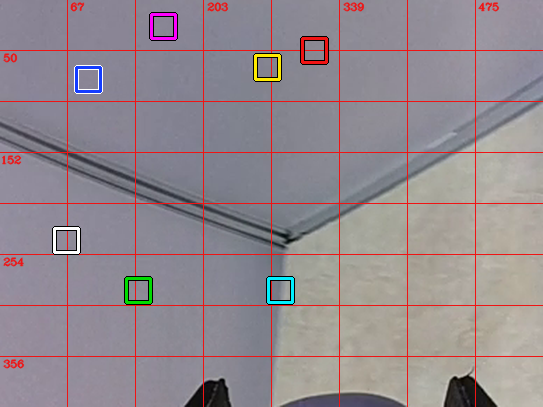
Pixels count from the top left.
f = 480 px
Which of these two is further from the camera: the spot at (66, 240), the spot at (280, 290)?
spot at (280, 290)
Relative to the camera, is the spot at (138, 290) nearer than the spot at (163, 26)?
No
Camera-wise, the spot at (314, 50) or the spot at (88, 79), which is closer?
spot at (314, 50)
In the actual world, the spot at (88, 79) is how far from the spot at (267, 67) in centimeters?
23.7
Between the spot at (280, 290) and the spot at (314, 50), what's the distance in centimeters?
49.8
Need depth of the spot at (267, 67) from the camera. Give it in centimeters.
51.3
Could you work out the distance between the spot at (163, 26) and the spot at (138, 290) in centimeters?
42.3
